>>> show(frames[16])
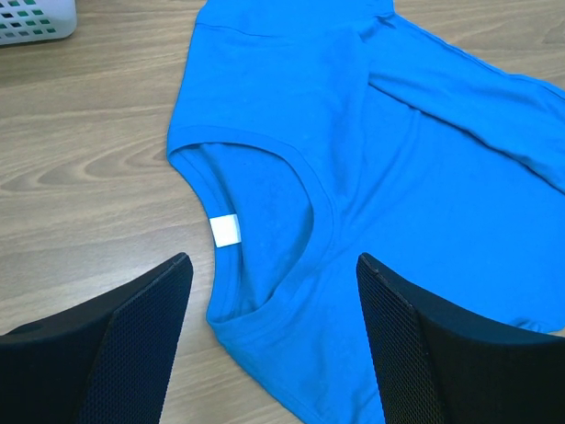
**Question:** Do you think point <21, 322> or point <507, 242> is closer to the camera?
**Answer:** point <21, 322>

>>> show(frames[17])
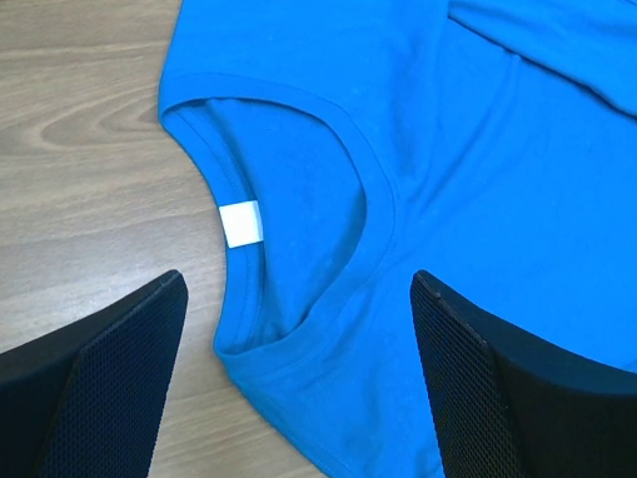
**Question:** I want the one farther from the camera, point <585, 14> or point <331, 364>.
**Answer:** point <585, 14>

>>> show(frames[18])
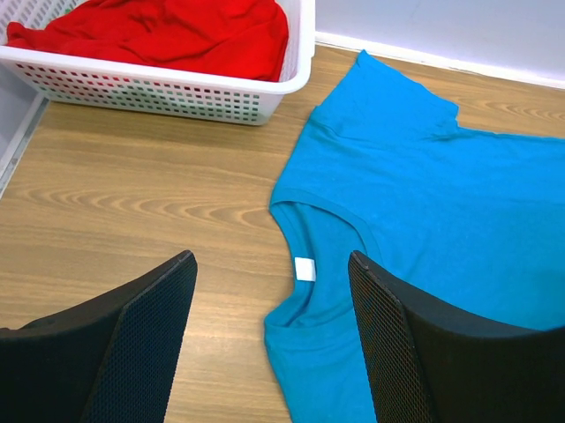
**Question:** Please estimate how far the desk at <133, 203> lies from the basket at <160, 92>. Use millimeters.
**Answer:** around 124 mm

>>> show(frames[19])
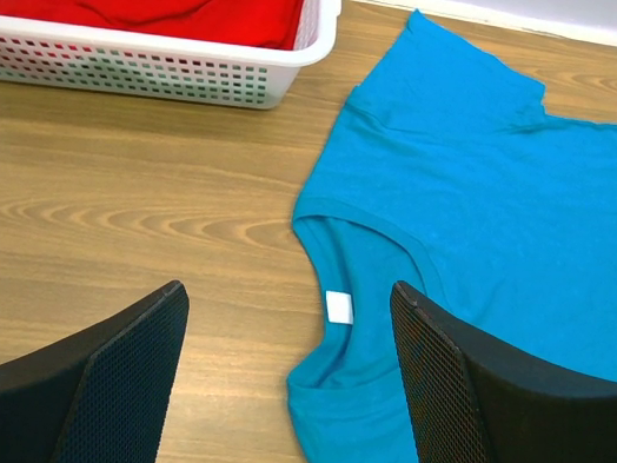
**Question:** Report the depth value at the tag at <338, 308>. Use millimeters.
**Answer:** around 367 mm

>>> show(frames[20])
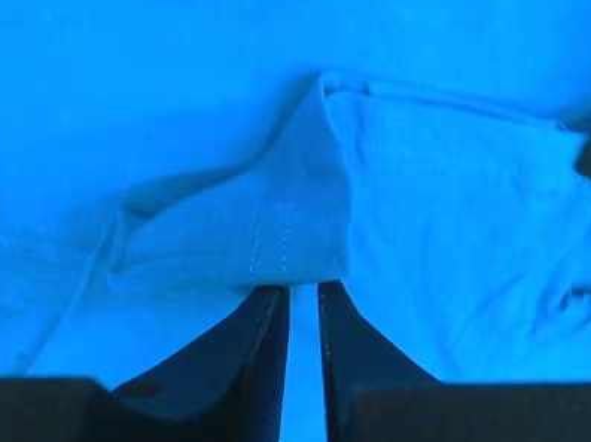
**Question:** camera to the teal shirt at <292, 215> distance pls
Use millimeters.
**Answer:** around 171 mm

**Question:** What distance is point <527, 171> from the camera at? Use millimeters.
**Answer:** around 194 mm

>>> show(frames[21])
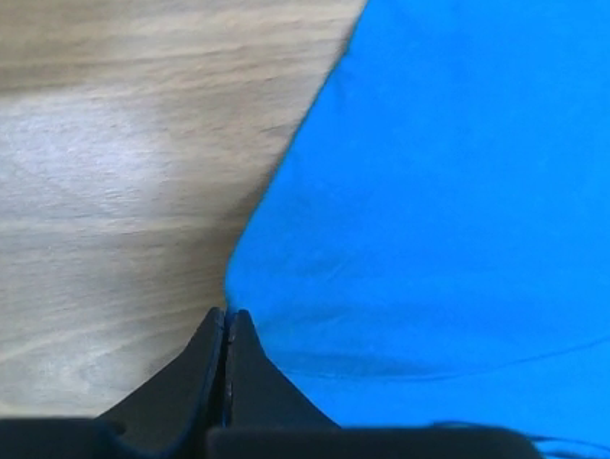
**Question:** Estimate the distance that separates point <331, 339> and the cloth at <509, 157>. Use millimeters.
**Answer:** around 85 mm

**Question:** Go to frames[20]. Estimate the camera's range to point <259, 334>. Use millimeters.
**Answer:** around 100 mm

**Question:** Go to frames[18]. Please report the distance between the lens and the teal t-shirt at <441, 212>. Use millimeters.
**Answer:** around 429 mm

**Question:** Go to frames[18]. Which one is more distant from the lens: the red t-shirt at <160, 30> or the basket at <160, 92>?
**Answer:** the red t-shirt

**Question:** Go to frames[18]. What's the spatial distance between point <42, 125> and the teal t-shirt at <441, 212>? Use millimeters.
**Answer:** around 495 mm

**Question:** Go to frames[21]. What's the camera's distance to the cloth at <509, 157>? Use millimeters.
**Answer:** around 196 mm

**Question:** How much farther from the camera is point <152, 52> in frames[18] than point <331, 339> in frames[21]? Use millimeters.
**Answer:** 234 mm

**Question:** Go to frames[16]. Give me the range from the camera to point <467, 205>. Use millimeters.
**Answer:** around 358 mm

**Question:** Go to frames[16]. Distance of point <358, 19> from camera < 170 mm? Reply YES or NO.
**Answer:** NO

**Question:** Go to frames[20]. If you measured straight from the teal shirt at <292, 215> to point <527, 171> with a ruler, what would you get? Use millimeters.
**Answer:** around 84 mm

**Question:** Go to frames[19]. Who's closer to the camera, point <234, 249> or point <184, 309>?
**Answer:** point <184, 309>

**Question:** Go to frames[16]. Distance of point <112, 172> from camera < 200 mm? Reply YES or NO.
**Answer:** NO

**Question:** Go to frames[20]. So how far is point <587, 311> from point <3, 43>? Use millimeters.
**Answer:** around 216 mm

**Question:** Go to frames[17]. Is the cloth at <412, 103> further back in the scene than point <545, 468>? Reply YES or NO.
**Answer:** YES

